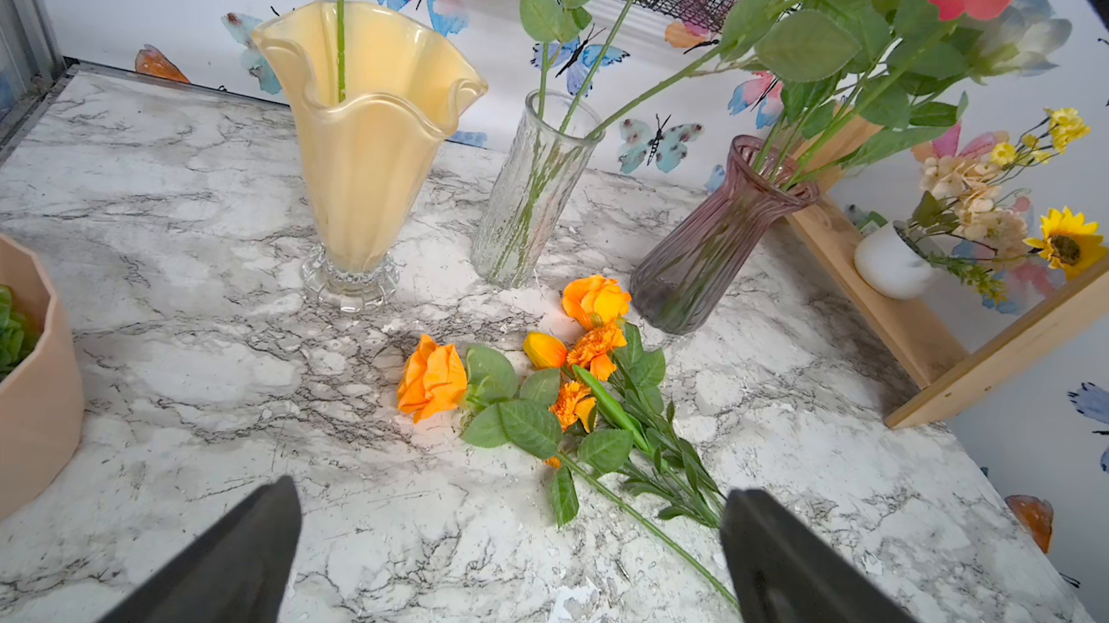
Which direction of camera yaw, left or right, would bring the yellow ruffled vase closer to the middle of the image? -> left
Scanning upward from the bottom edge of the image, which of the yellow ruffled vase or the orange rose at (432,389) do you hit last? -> the yellow ruffled vase
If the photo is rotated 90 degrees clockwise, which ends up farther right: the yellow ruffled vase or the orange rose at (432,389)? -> the yellow ruffled vase
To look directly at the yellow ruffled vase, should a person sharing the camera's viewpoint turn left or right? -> left
